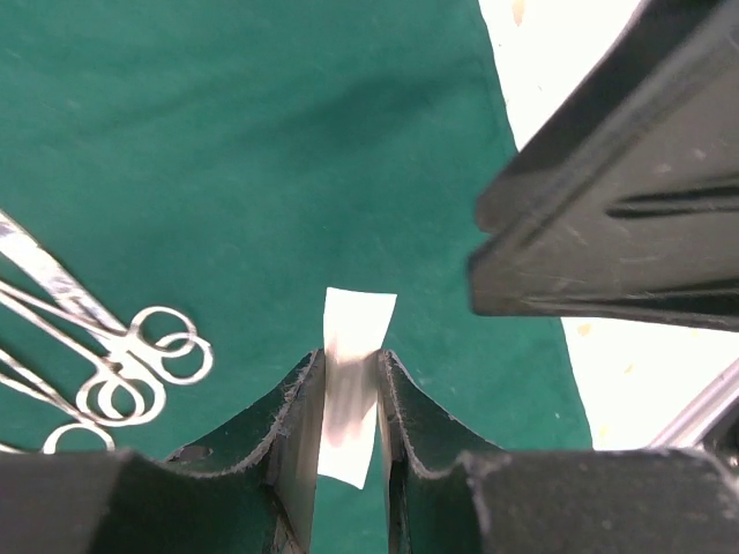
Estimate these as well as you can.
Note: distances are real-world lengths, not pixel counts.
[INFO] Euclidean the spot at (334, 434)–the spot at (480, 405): 18.3 centimeters
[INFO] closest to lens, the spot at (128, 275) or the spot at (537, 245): The spot at (537, 245)
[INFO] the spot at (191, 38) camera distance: 20.4 centimeters
